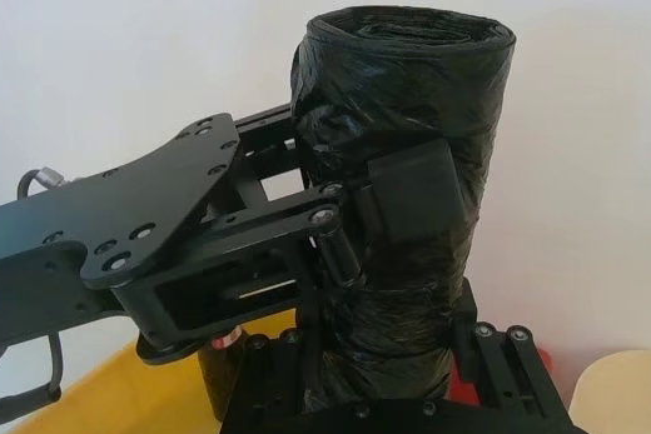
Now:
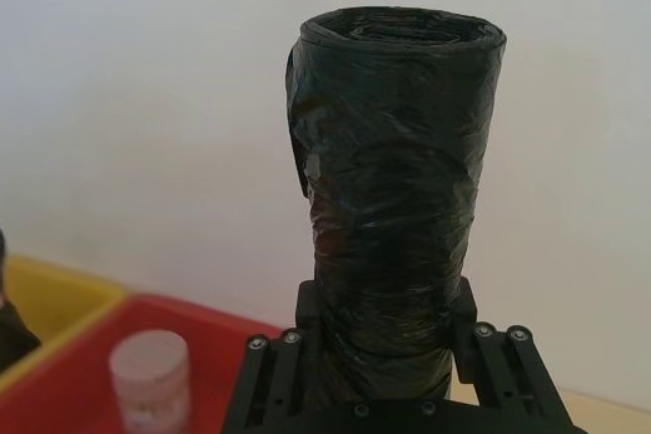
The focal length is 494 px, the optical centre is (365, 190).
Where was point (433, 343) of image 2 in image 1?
on the gripper
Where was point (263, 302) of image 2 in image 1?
hidden
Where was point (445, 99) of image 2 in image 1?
on the gripper
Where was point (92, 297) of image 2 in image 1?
hidden
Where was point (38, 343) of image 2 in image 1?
hidden
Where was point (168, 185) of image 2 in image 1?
hidden
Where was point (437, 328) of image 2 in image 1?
on the gripper
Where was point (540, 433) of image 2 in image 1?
on the gripper
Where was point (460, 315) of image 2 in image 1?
on the gripper
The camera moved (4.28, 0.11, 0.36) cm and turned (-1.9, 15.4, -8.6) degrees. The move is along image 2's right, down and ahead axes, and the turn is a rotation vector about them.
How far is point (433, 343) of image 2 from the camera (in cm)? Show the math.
Match in image 1: it moves with the camera, so can't triangulate
Depth ≈ 14.8 cm
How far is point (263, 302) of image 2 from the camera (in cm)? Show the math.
Match in image 1: hidden, so can't triangulate
Depth ≈ 40.0 cm
